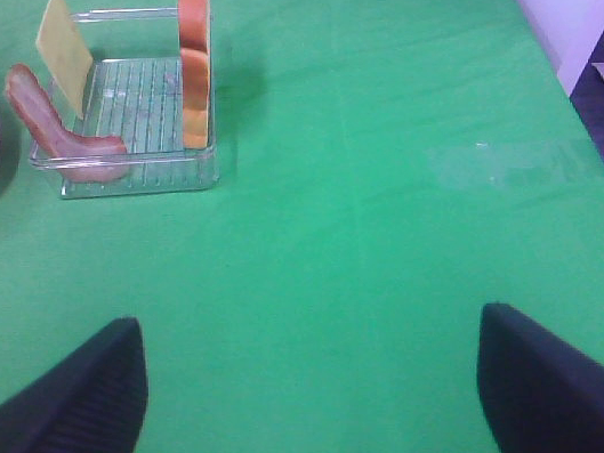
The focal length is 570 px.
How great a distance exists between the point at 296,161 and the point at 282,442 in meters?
0.225

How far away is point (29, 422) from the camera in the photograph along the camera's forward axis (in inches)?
3.14

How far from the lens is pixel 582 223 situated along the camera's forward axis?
443mm

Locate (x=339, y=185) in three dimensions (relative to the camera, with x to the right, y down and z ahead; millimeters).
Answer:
(31, -33, 460)

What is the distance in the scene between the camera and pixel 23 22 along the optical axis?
58.0cm

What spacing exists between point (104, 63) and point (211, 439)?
1.230 feet

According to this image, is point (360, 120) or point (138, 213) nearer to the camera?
point (138, 213)

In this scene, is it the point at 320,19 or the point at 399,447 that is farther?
the point at 320,19

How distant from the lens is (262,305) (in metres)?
0.394

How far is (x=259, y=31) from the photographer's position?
0.582 m

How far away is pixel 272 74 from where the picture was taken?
0.542 meters

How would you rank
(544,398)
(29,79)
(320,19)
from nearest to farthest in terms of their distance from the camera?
(544,398)
(29,79)
(320,19)

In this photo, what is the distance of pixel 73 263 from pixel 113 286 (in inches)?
1.47

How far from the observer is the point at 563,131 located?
0.503 m

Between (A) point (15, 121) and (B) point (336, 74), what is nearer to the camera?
(A) point (15, 121)

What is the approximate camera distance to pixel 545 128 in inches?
19.90

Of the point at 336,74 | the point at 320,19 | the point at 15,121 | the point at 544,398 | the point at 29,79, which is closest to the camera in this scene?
the point at 544,398

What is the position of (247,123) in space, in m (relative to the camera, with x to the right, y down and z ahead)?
(-0.048, -0.091, 0.501)

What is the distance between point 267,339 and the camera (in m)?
0.379

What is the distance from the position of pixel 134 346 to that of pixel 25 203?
37.7cm

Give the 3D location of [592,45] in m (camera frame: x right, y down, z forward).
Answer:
(0.311, -0.195, 0.611)

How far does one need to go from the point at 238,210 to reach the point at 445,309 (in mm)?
170

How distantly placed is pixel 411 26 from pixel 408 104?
12.2cm
